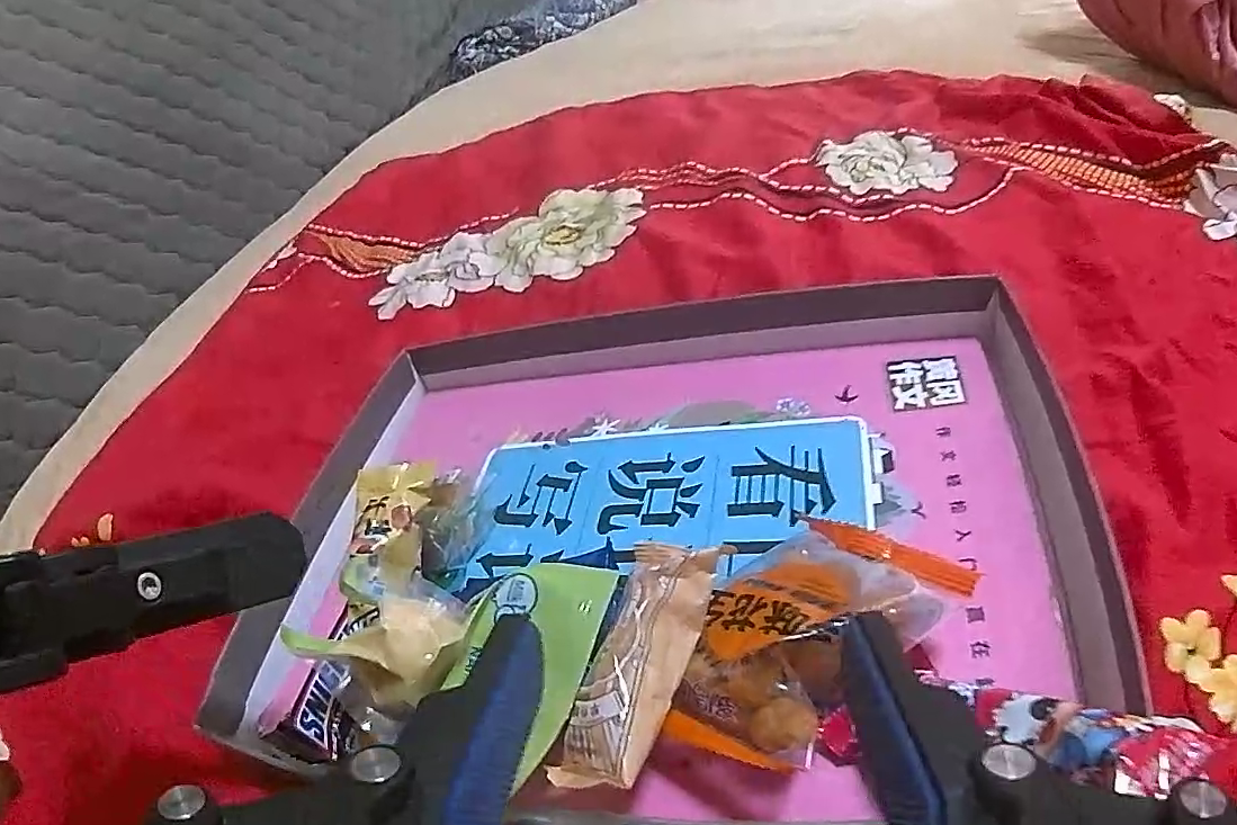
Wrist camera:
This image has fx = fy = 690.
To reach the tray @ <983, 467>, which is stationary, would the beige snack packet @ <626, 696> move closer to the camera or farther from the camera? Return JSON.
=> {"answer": "farther"}
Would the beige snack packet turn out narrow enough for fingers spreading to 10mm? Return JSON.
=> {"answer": false}
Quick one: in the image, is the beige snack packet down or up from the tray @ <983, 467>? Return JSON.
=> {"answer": "down"}
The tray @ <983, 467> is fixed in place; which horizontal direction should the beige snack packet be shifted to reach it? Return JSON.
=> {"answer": "right"}
